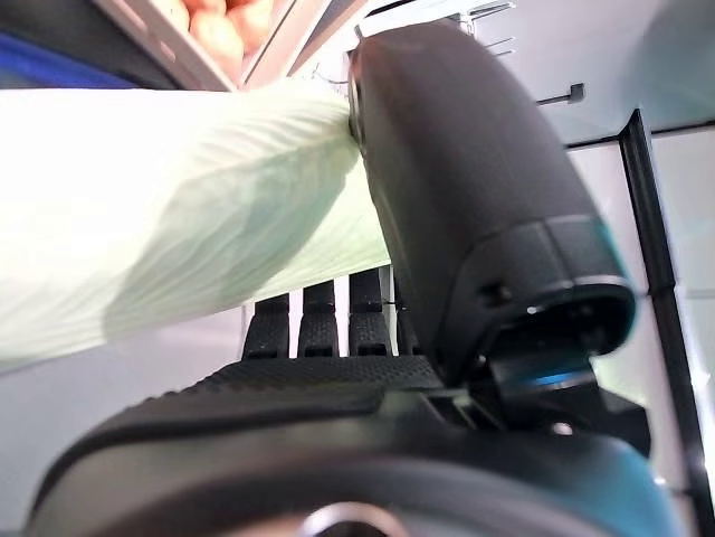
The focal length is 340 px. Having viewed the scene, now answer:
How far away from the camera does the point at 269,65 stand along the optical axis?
1.472ft

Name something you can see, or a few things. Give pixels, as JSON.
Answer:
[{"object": "cabbage", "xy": [168, 212]}]
